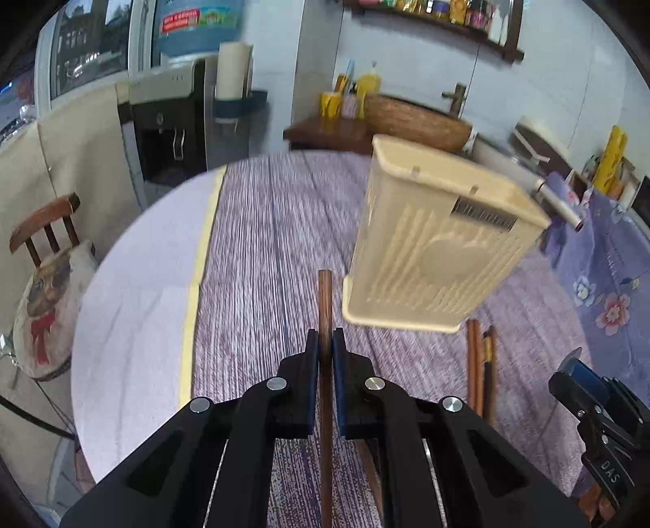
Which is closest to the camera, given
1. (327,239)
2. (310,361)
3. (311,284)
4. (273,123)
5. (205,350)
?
(310,361)

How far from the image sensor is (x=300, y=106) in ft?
2.361

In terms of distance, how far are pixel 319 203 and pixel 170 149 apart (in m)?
0.597

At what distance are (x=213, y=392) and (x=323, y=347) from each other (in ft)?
0.398

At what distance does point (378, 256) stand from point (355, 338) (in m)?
0.090

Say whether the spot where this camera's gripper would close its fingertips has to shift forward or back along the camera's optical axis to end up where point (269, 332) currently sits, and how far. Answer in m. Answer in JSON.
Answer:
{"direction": "forward", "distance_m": 0.087}

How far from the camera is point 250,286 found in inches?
9.66

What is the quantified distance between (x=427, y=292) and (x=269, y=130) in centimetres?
80.6

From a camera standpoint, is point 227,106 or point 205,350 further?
point 227,106

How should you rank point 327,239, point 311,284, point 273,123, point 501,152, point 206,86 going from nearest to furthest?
point 311,284 → point 327,239 → point 206,86 → point 501,152 → point 273,123

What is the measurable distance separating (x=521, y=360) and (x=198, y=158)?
2.732 feet

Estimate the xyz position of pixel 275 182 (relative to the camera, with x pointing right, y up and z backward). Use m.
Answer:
(-0.087, 0.156, -0.403)

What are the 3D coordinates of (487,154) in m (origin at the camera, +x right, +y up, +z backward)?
(0.484, 0.353, -0.568)

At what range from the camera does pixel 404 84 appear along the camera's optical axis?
799 mm

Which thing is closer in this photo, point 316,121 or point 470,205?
point 470,205

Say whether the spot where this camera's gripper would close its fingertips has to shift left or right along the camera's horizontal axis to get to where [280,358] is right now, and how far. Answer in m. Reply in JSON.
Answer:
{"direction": "left", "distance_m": 0.038}

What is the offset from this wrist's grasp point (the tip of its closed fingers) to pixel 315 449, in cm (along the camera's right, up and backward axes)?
(-0.8, -9.8, -2.2)

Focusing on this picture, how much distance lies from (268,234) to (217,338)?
15.4 centimetres

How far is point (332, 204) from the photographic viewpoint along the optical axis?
37.2 centimetres

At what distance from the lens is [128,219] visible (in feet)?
2.281

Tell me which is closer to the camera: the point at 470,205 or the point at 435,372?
the point at 470,205

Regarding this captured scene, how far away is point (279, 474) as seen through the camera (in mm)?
134

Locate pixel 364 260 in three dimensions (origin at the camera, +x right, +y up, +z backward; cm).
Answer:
(2.8, 0.9, -18.1)

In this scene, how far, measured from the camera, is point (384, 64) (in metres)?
0.760

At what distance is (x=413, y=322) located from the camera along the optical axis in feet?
0.759

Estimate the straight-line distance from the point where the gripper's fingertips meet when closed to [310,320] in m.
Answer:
0.103

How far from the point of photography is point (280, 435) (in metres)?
0.066
